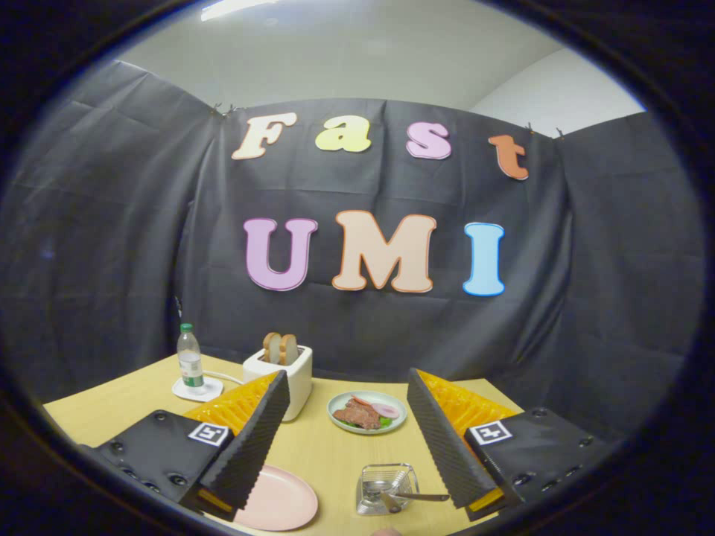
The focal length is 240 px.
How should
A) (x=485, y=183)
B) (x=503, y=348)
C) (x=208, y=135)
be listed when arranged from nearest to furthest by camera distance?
(x=503, y=348) → (x=485, y=183) → (x=208, y=135)

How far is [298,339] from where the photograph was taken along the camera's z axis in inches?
32.17

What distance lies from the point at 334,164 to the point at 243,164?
416mm

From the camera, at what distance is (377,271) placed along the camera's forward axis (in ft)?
2.675

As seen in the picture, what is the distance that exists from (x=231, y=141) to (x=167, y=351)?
117.3cm

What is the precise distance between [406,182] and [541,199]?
1.953ft

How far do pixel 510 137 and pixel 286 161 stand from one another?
3.377 ft

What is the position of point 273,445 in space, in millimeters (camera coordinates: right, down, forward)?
(-172, 414, 346)

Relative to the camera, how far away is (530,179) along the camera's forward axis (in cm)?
78.7

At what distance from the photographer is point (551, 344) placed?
0.687 meters

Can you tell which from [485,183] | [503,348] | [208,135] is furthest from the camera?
[208,135]

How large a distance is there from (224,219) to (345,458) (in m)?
0.997

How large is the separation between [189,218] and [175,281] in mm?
327

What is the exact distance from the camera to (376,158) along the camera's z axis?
0.850 m

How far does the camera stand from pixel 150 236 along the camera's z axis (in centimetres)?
74.7

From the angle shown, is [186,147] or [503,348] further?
[186,147]

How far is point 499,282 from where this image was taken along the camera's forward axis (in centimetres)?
77.2

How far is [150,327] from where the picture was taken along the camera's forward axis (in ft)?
2.410

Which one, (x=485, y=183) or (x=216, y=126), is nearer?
(x=485, y=183)

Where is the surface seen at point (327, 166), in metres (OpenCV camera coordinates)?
(-0.115, -0.450, 0.862)

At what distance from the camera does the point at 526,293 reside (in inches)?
29.04

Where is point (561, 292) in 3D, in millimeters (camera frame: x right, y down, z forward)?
(797, 100, 701)
